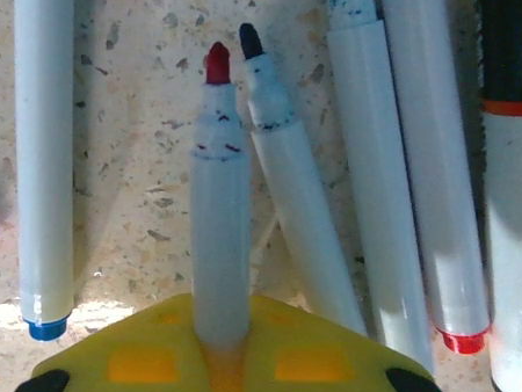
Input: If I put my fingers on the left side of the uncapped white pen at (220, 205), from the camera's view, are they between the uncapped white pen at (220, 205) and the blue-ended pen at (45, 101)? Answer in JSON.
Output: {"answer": "yes"}
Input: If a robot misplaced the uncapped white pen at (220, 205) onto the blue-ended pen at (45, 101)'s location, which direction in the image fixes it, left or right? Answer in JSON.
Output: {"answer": "right"}
